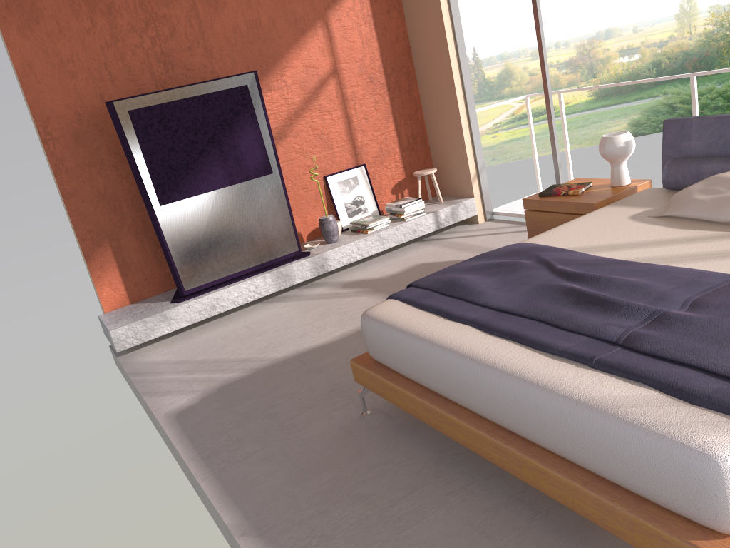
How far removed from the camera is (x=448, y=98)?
6040 millimetres

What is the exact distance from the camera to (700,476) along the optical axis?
158 cm

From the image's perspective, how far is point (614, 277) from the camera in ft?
8.45

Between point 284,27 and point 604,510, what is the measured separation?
4.92m

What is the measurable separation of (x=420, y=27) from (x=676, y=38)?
18183 mm

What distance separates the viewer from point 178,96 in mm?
4848

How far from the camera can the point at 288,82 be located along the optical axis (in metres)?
5.69

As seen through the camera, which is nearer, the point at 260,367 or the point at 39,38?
the point at 260,367

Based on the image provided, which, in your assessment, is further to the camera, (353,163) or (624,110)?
(624,110)

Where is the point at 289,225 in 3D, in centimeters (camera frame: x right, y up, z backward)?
(-64, 42, -538)

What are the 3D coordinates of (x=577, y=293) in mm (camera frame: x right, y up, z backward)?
(840, -77, -2494)

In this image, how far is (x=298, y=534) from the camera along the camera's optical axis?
8.08 ft

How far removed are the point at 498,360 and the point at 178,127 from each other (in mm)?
3547

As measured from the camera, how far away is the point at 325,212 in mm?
5681

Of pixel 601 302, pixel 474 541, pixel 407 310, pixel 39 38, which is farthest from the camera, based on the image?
pixel 39 38

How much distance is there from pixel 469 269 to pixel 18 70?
146 inches

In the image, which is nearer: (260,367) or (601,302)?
(601,302)

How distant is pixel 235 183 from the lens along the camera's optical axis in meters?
5.12

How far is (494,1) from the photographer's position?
21.0 metres

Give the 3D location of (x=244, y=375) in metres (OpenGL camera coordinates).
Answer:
(-0.77, -0.65, -4.03)

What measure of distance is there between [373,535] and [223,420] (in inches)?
55.9

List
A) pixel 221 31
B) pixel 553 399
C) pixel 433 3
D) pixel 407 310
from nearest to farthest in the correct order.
pixel 553 399, pixel 407 310, pixel 221 31, pixel 433 3

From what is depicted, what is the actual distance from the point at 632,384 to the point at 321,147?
14.7ft
